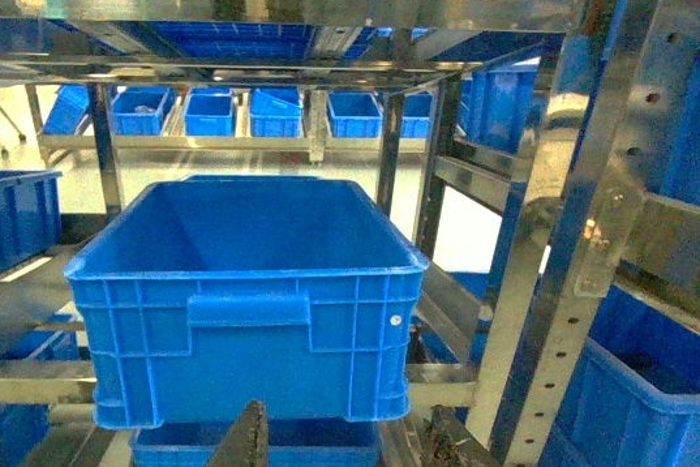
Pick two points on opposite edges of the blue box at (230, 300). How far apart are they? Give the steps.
Physical size ≈ 30.2 cm
Edges: (75, 305), (418, 294)
Apparent size = √((418 − 75)² + (305 − 294)²) = 343 px
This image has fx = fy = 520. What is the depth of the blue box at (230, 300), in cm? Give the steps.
Depth = focal length × physical size ÷ apparent size = 520 × 30.2 ÷ 343 = 45.8 cm
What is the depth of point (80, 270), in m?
0.461
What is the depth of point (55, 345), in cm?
127.3
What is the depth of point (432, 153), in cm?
110.3
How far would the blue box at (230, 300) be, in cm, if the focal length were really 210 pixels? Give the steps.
Depth = focal length × physical size ÷ apparent size = 210 × 30.2 ÷ 343 = 18.5 cm
